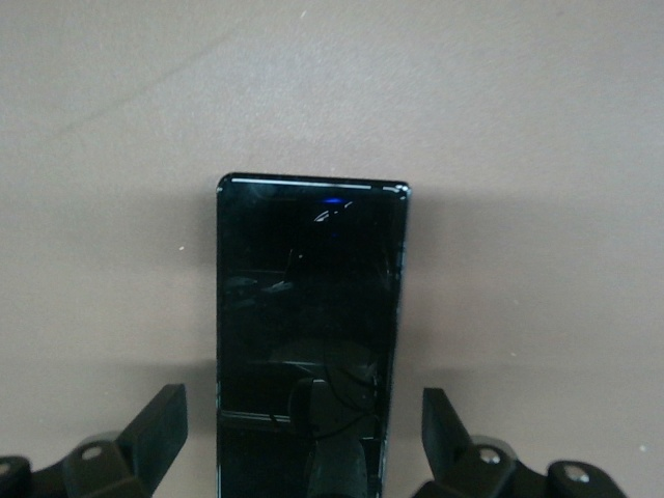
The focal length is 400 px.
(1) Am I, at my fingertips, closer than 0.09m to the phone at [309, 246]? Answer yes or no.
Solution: Yes
